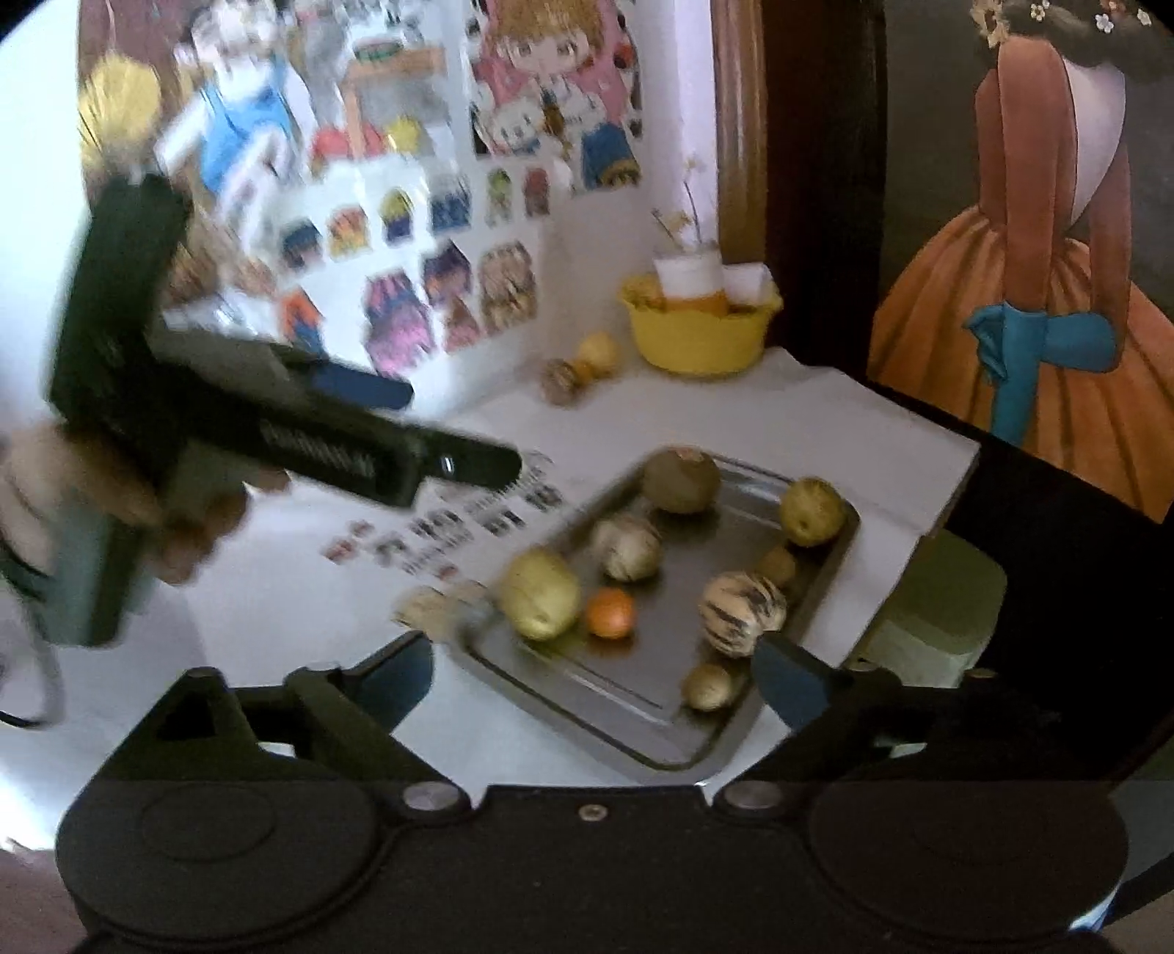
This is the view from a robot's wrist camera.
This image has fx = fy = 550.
width of the orange near (609, 613) in scene ... 3.1cm
distance between the tray near (660, 660) and the orange near (609, 613) ... 4.5cm
the tray near (660, 660) z-depth ... 33.5cm
